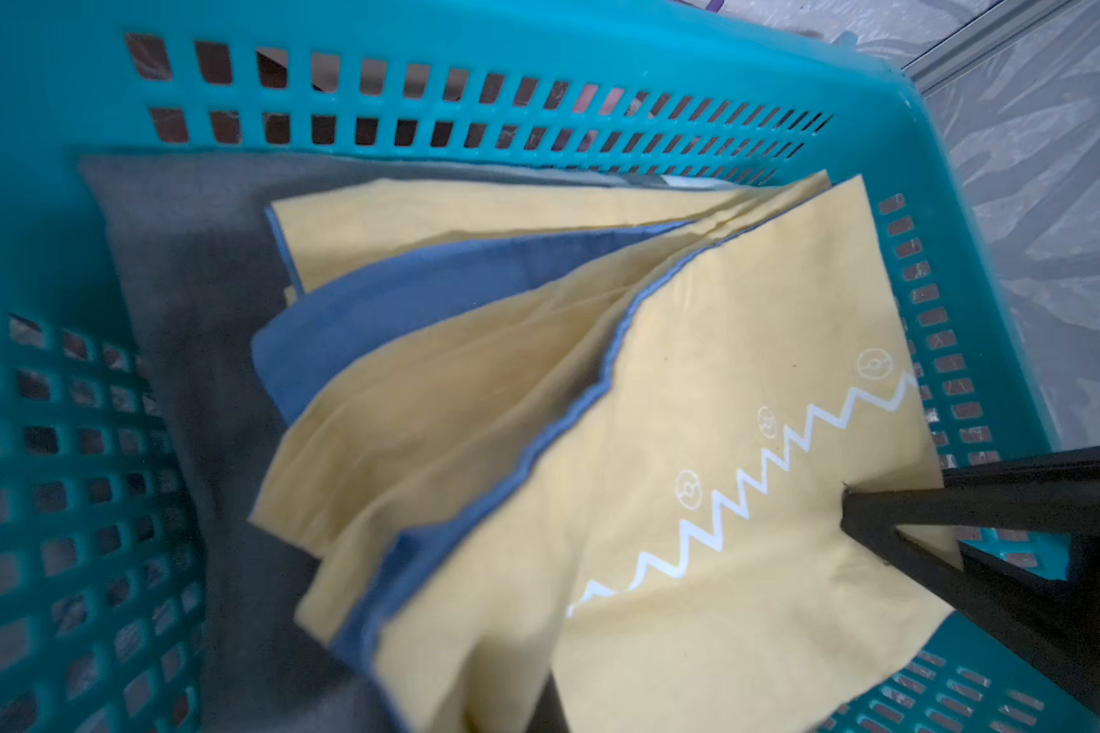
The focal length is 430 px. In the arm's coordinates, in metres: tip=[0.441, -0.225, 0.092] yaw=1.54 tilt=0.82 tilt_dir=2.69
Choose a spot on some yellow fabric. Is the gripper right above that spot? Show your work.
Yellow fabric: at (706, 398)
Spot straight below the gripper: (462, 608)
Offset right in the picture ≈ 0.098 m
Offset up in the picture ≈ 0.060 m
Picture right, in the arm's axes = (cos(yaw), sin(yaw)) = (cos(1.54), sin(1.54)) = (0.031, 1.000)
Picture up, in the arm's axes = (-sin(yaw), cos(yaw)) = (-1.000, 0.031)
Move = offset right × picture right + offset up × picture up = 0.098 × (0.031, 1.000) + 0.060 × (-1.000, 0.031) = (-0.057, 0.100) m
Target = tip + move = (0.441, -0.225) + (-0.057, 0.100) = (0.384, -0.125) m
Length of the move = √((-0.057)² + 0.100²) = 0.115 m
Lined up (within 0.02 m)? 0.115 ≥ 0.02, so no
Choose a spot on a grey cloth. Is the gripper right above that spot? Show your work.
Grey cloth: at (175, 331)
Spot straight below the gripper: (462, 608)
Offset right in the picture ≈ -0.072 m
Offset up in the picture ≈ 0.062 m
Picture right, in the arm's axes = (cos(yaw), sin(yaw)) = (cos(1.54), sin(1.54)) = (0.031, 1.000)
Picture up, in the arm's axes = (-sin(yaw), cos(yaw)) = (-1.000, 0.031)
Move = offset right × picture right + offset up × picture up = -0.072 × (0.031, 1.000) + 0.062 × (-1.000, 0.031) = (-0.064, -0.070) m
Target = tip + move = (0.441, -0.225) + (-0.064, -0.070) = (0.377, -0.295) m
Length of the move = √((-0.064)² + (-0.070)²) = 0.095 m
Lined up (within 0.02 m)? 0.095 ≥ 0.02, so no
